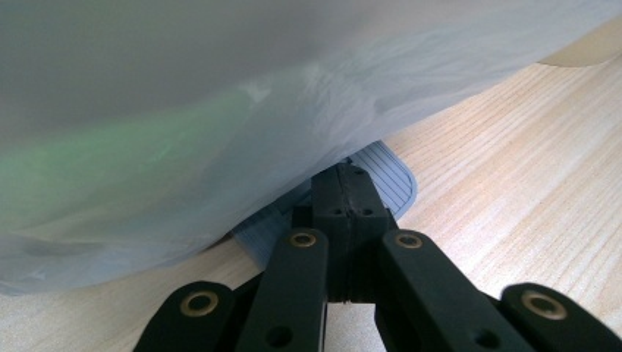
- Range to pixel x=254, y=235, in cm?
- Maybe 10.6cm.
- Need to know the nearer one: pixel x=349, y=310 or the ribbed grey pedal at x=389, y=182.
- pixel x=349, y=310
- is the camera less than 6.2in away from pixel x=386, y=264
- yes
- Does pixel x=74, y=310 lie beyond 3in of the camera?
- yes
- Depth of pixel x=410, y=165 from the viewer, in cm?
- 14.2cm or so.
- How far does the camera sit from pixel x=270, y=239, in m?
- I'd say 0.098m.
